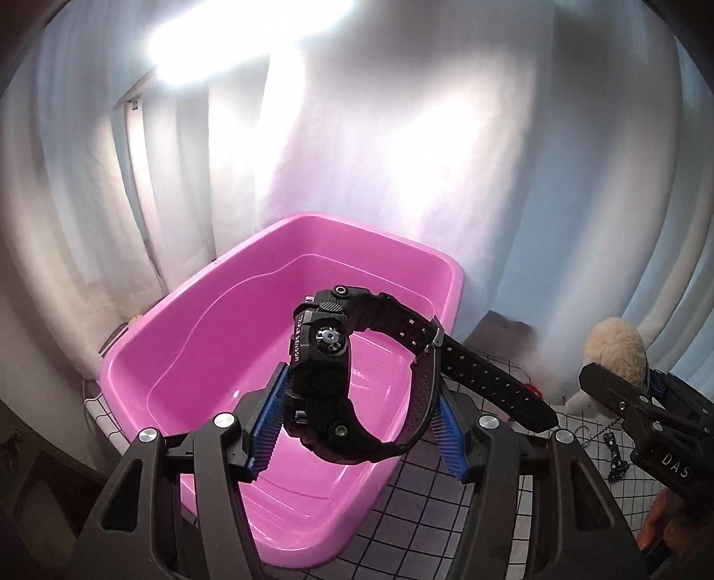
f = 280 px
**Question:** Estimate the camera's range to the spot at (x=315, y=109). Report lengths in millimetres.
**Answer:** 264 mm

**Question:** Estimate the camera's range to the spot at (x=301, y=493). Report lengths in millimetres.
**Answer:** 250 mm

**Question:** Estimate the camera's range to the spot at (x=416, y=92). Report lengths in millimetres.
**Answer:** 255 mm

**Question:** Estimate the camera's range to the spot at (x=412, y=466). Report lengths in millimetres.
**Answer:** 305 mm

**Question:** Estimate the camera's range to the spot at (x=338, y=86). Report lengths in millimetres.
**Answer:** 255 mm

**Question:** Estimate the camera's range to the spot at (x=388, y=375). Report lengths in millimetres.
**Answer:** 385 mm

